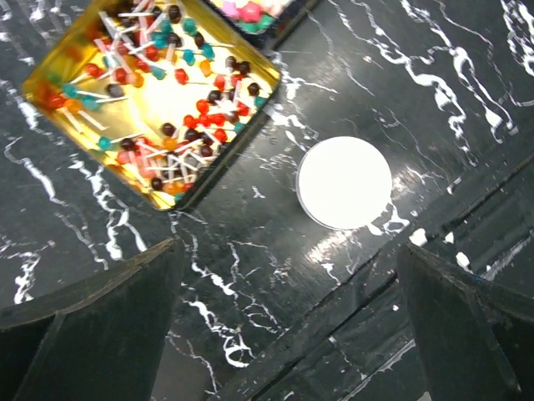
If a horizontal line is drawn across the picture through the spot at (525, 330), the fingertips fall above it.
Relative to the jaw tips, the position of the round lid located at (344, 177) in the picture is higher.
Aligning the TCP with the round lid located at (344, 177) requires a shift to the right.
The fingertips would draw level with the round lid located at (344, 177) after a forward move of 140 mm.
